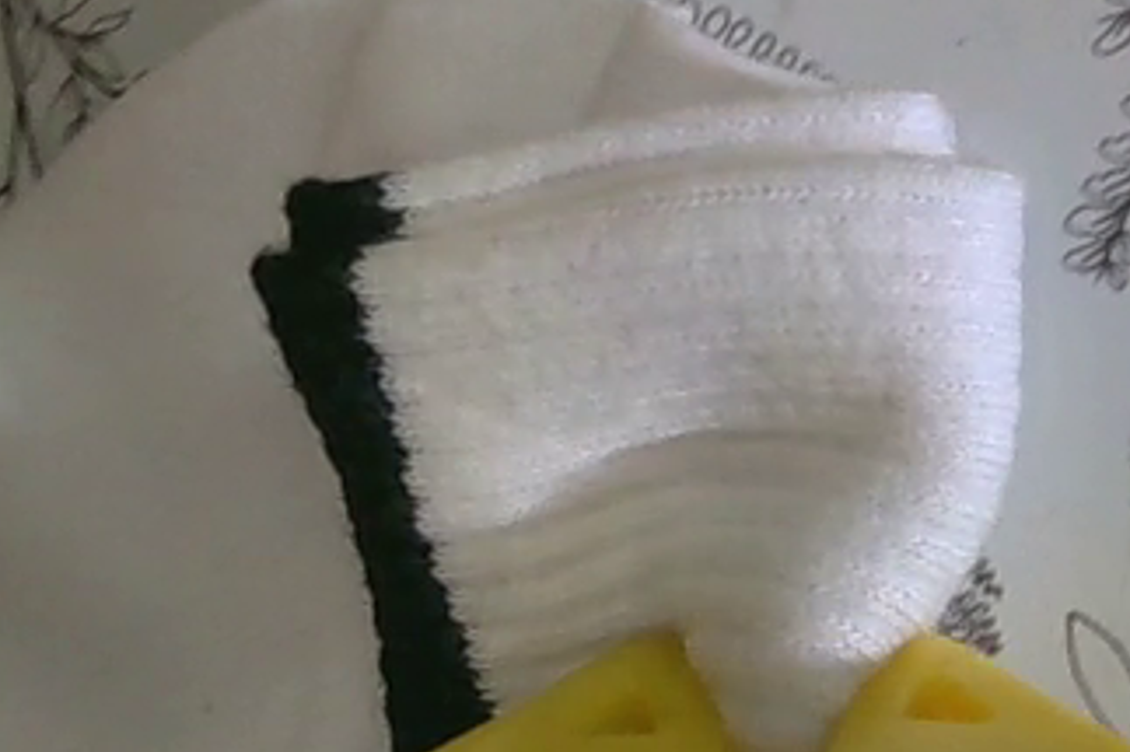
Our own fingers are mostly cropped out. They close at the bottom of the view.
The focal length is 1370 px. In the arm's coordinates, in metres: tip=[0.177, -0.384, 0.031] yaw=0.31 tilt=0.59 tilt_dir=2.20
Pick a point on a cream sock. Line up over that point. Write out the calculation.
Cream sock: pixel (673, 323)
Spot straight below the gripper: (820, 667)
Error right in the image ≈ -0.005 m
Error up in the image ≈ 0.028 m
Image right, in the arm's axes = (cos(yaw), sin(yaw)) = (cos(0.31), sin(0.31)) = (0.952, 0.305)
Image up, in the arm's axes = (-sin(yaw), cos(yaw)) = (-0.305, 0.952)
Move = error right × image right + error up × image up = -0.005 × (0.952, 0.305) + 0.028 × (-0.305, 0.952) = (-0.013, 0.025) m
Goal = tip + move = (0.177, -0.384) + (-0.013, 0.025) = (0.164, -0.359) m
Distance to move = √((-0.013)² + 0.025²) = 0.028 m
Lined up to begin with (within 0.02 m)? 0.028 ≥ 0.02, so no
